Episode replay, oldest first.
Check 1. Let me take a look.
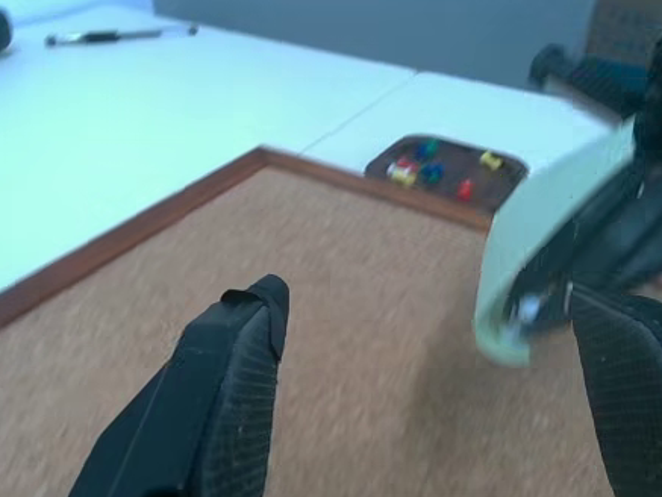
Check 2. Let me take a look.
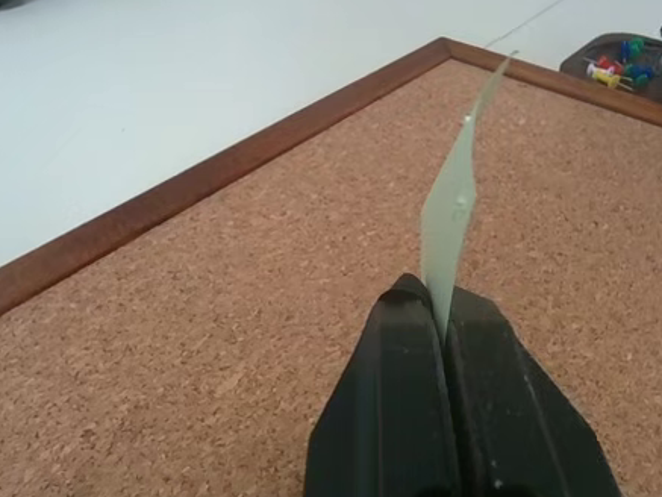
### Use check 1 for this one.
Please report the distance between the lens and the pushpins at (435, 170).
14.3 inches.

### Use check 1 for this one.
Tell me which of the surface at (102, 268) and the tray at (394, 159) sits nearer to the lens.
The surface at (102, 268).

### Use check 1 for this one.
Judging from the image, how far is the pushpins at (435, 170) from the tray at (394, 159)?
1.1 inches.

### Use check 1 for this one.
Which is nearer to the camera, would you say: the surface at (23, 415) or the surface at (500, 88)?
The surface at (23, 415).

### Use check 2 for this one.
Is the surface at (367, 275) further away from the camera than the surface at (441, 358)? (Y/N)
Y.

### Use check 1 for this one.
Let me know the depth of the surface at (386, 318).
9.5 inches.

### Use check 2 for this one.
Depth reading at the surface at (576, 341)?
6.4 inches.

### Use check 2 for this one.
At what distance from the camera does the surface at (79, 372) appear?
6.4 inches.

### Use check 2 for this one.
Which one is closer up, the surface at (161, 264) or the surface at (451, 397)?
The surface at (451, 397).

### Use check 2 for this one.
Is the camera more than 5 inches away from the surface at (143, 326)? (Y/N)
Y.

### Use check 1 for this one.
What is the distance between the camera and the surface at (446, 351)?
8.9 inches.

